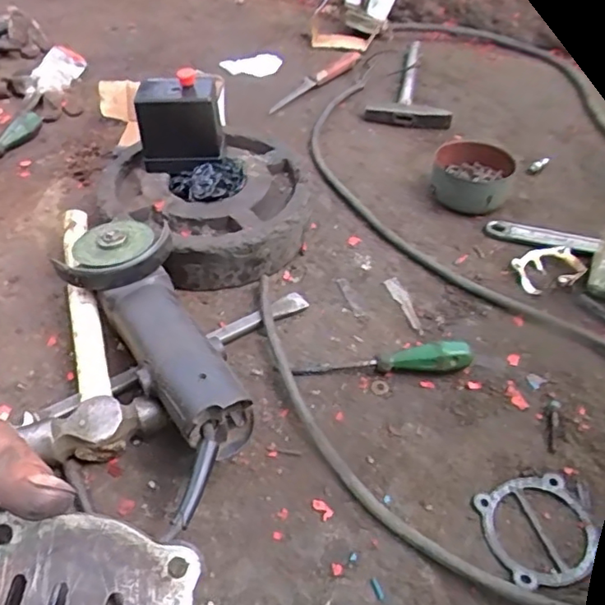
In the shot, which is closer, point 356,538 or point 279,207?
point 356,538

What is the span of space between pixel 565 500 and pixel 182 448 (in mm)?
319

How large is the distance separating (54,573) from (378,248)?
1.828 ft

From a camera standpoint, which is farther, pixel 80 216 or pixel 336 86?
pixel 336 86

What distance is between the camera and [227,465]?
1.619 feet

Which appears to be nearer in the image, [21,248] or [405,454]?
[405,454]

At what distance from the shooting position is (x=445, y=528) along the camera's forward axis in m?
0.463

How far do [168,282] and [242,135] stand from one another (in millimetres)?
287

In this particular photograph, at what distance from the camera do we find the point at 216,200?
0.642 m

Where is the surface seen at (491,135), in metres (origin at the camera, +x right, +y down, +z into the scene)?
(0.291, -0.258, 0.903)

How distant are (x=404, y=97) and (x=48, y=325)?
2.274 feet

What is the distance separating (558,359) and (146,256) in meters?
0.416

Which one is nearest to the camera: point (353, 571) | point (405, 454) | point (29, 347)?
point (353, 571)

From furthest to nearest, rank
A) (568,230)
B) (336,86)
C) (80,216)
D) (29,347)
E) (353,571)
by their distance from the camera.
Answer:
1. (336,86)
2. (568,230)
3. (80,216)
4. (29,347)
5. (353,571)

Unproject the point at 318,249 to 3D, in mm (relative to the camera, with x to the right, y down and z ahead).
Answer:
(19, -63, 695)

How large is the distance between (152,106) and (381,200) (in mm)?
307

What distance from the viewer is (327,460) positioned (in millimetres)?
498

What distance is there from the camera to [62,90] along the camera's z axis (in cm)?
94.2

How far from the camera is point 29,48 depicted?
1083mm

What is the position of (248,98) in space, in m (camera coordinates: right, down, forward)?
(-0.092, -0.349, 0.997)

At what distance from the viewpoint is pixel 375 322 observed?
2.050ft

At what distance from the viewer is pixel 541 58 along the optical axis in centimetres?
133.6

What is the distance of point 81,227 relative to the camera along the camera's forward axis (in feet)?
2.061
